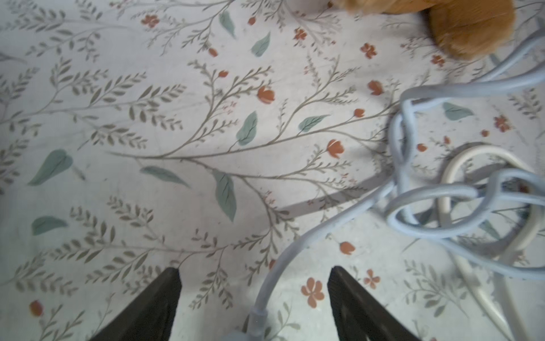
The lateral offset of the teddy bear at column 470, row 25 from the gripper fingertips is 18.7 cm to the right.
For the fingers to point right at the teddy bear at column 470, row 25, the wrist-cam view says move up.
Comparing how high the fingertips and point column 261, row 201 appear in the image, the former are lower.
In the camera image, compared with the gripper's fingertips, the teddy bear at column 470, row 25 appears higher.
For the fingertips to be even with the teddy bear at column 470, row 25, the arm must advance 14.1 cm.
